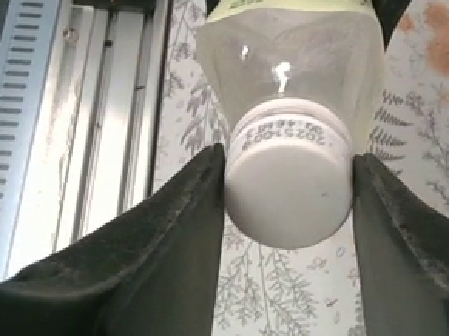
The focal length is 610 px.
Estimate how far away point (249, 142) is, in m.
0.136
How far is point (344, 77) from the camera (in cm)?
16.1
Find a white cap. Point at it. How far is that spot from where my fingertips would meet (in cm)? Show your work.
Where the fingertips would meet: at (287, 165), depth ≈ 14.9 cm
White cap: at (289, 159), depth ≈ 13.2 cm
Ahead = object depth - fingertip depth = 13.2 - 14.9 = -1.7 cm
Right of the fingertips ≈ 0.1 cm
Down from the fingertips ≈ -0.3 cm
Distance = sqrt(ahead^2 + right^2 + down^2) = sqrt((-1.7)^2 + 0.1^2 + (-0.3)^2) = 1.7 cm
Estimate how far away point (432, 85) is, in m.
0.544
